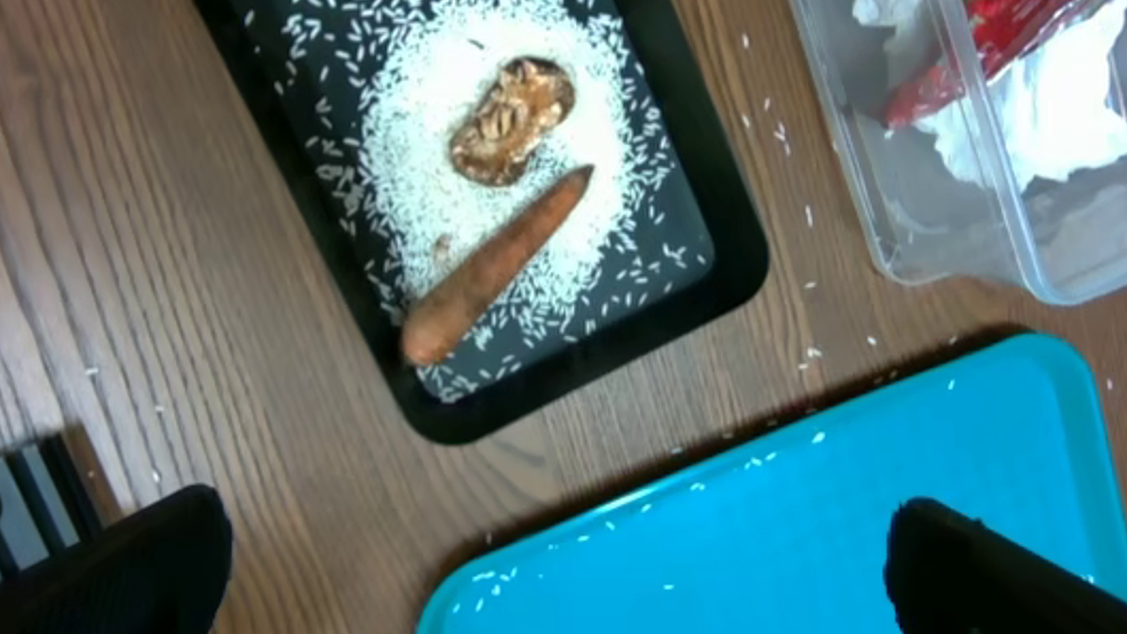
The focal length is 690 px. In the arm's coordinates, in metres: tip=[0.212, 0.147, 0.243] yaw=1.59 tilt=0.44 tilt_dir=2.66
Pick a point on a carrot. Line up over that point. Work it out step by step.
Carrot: at (453, 307)
Going straight down, the gripper lands at: (449, 319)
Error right in the image ≈ 0.002 m
Error up in the image ≈ 0.005 m
Image right, in the arm's axes = (cos(yaw), sin(yaw)) = (cos(1.59), sin(1.59)) = (-0.019, 1.000)
Image up, in the arm's axes = (-sin(yaw), cos(yaw)) = (-1.000, -0.019)
Move = error right × image right + error up × image up = 0.002 × (-0.019, 1.000) + 0.005 × (-1.000, -0.019) = (-0.005, 0.002) m
Target = tip + move = (0.212, 0.147) + (-0.005, 0.002) = (0.207, 0.149) m
Distance to move = √((-0.005)² + 0.002²) = 0.005 m
Lined up before the move (within 0.02 m)? 0.005 < 0.02, so yes
